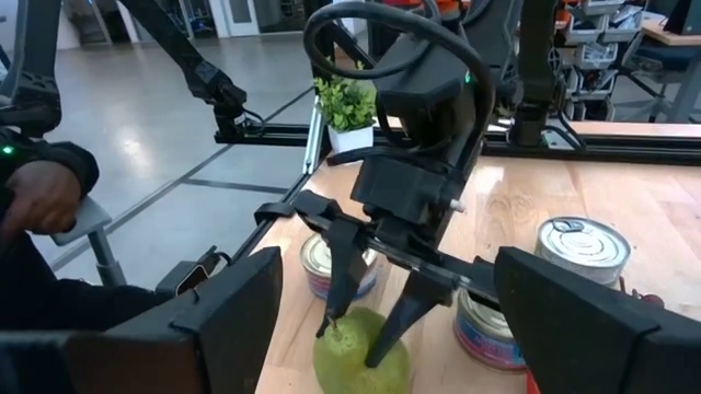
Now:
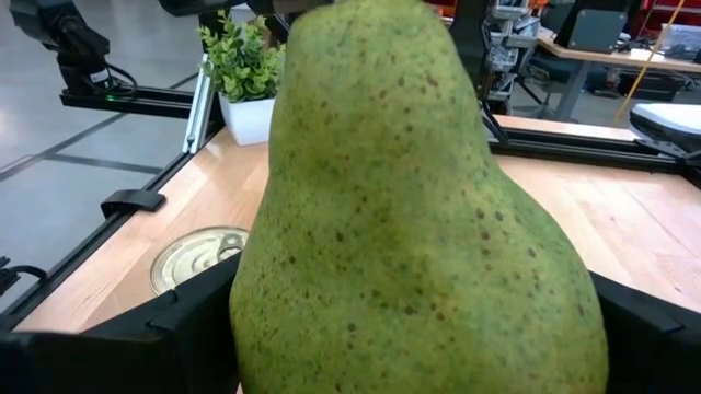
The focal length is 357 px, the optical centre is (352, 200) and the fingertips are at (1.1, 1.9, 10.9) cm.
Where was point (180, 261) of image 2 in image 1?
[317, 249]
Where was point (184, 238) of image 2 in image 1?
[315, 235]
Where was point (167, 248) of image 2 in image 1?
[308, 241]
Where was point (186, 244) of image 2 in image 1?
[317, 239]
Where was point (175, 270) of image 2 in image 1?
[315, 255]
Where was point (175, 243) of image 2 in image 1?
[313, 237]
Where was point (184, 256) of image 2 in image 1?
[318, 247]
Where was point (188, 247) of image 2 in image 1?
[319, 241]
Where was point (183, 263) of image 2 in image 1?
[319, 251]
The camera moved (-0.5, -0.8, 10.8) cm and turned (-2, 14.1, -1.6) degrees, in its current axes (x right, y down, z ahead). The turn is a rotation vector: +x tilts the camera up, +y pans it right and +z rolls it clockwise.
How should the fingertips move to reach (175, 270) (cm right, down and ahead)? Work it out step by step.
Same point in image 1: (315, 255)
Lens distortion: small
With the camera's turn undone = (315, 255) rotated by (2, -14.1, 1.6) degrees = (221, 243)
Parallax in x = 221 - 175 = 46 px
Pixels from centre = 221 - 352 = -131 px
Depth = (focal length * move right - pixels from centre * move ahead) / parallax = (357 * (-0.5) - (-131) * 10.8) / 46 = (-178.5 - (-1414.8)) / 46 = 1236.3 / 46 = 26.9 cm
Right of the camera ≈ -13.5 cm
Down from the camera ≈ 5.3 cm
Offset = (right, down, depth) - fingertips = (-13.5, 5.3, 26.9) - (1.1, 1.9, 10.9) = (-14.6, 3.4, 16.0) cm
Between the fingers? no
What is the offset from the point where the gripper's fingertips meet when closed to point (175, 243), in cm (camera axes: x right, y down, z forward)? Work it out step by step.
Same point in image 1: (313, 237)
Lens distortion: small
With the camera's turn undone = (313, 237) rotated by (2, -14.1, 1.6) degrees = (219, 224)
Parallax in x = 219 - 175 = 44 px
Pixels from centre = 219 - 352 = -133 px
Depth = (focal length * move right - pixels from centre * move ahead) / parallax = (357 * (-0.5) - (-133) * 10.8) / 44 = (-178.5 - (-1436.4)) / 44 = 1257.9 / 44 = 28.6 cm
Right of the camera = (x - centre x) * depth / focal length = (175 - 352) * 28.6 / 357 = -14.2 cm
Down from the camera = (y - centre y) * depth / focal length = (243 - 200) * 28.6 / 357 = 3.4 cm
Offset = (right, down, depth) - fingertips = (-14.2, 3.4, 28.6) - (1.1, 1.9, 10.9) = (-15.3, 1.5, 17.7) cm
Between the fingers? no
